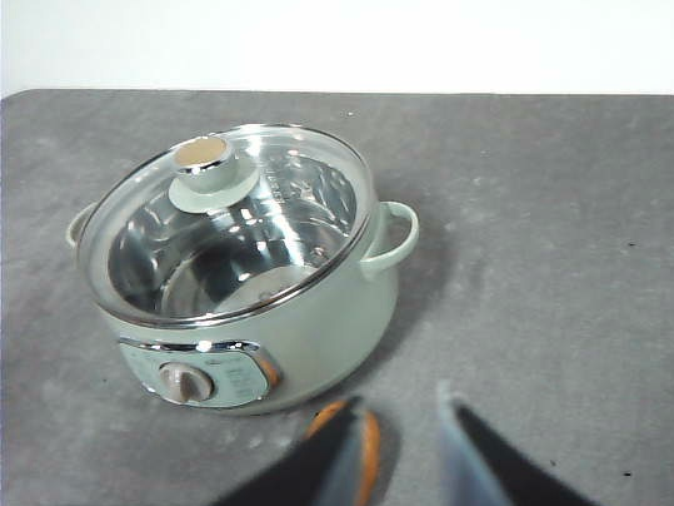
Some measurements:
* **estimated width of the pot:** 9 in
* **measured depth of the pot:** 22 in
